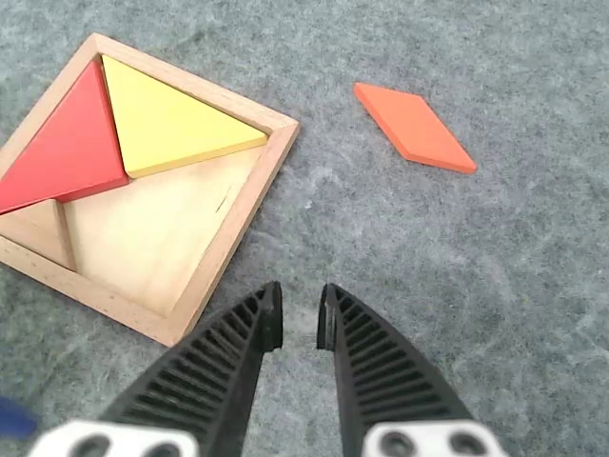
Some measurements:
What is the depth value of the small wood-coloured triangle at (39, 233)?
7.8 in.
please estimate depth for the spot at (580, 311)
7.9 in.
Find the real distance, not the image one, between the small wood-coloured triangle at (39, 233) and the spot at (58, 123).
2.2 in.
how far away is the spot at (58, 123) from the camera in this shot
8.4 in.
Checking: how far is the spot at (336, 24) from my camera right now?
9.8 in.
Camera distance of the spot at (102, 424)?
3.0 in.
